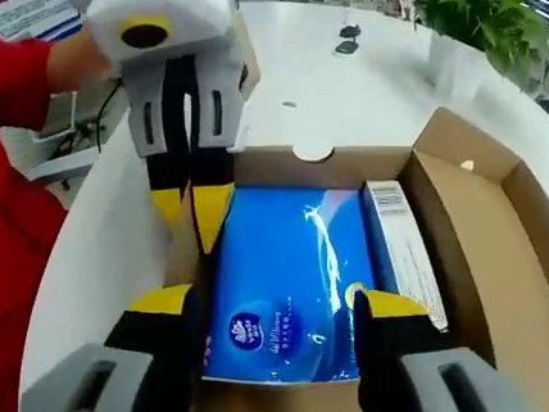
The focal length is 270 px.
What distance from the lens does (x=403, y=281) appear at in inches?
5.58

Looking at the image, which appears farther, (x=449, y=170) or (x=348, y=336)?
(x=449, y=170)

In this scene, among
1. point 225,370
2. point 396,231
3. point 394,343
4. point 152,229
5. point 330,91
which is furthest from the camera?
point 330,91

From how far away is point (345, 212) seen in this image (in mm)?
185

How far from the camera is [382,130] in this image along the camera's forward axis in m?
0.358

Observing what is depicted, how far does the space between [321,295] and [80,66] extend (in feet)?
1.146

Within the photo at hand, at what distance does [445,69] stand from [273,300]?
0.578m

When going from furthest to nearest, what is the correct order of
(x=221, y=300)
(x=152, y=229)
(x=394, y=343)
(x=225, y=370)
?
(x=152, y=229)
(x=221, y=300)
(x=225, y=370)
(x=394, y=343)

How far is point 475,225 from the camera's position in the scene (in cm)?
14.6

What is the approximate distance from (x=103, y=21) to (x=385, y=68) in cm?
61.7

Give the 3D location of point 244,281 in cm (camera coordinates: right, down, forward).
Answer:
(-1.7, 4.3, 14.8)

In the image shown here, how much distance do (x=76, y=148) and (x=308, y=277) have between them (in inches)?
62.23

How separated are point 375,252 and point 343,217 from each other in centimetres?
3.3

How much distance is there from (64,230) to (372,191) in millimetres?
298

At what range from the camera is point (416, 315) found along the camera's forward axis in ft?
0.277

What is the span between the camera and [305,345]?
0.125m

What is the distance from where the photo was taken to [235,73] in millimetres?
142

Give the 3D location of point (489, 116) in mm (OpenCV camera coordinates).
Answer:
(483, -179, 435)

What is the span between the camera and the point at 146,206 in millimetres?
255

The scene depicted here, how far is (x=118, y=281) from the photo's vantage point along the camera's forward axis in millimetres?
199

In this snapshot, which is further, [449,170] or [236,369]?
[449,170]

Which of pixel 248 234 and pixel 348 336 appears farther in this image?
pixel 248 234

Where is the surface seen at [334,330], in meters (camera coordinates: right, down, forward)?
(0.031, 0.066, 0.130)
